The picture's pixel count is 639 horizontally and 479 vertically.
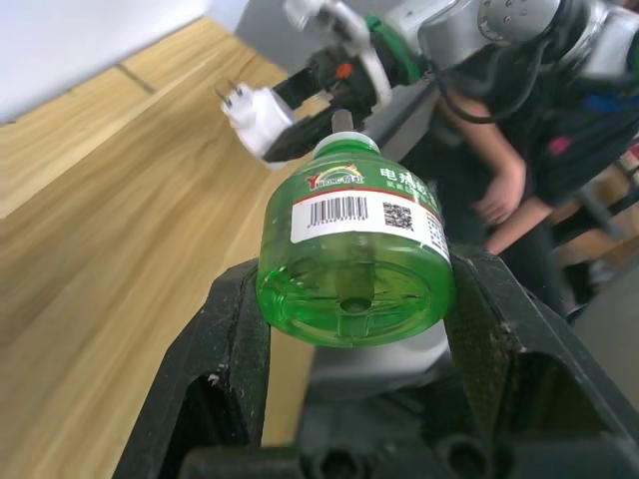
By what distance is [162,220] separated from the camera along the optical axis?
32.4cm

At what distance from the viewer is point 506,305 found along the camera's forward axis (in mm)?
68

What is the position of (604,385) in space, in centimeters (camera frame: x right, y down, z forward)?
(4.4, 2.3, 5.9)

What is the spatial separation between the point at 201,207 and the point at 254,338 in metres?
0.288

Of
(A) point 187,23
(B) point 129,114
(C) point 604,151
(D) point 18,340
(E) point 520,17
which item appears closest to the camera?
(D) point 18,340

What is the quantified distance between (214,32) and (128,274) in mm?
385

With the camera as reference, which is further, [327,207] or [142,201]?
[142,201]

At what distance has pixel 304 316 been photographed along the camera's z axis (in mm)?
88

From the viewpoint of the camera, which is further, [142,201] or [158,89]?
[158,89]

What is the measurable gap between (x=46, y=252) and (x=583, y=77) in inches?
17.18

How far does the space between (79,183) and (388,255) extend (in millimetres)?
311

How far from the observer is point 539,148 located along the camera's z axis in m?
0.899

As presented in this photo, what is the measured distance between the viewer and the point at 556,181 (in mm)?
908

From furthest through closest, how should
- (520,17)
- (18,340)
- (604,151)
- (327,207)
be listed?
(604,151) → (520,17) → (18,340) → (327,207)

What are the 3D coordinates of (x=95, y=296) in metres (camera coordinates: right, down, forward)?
(-0.147, 0.039, 0.260)

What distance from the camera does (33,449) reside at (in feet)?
0.655

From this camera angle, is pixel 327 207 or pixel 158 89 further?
pixel 158 89

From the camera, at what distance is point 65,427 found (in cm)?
21.2

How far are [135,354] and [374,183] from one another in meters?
0.232

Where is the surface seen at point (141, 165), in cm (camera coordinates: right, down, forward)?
(-15.4, -6.4, 34.5)

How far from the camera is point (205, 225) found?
1.121 ft

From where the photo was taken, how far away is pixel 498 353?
65 millimetres

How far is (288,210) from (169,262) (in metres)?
0.248
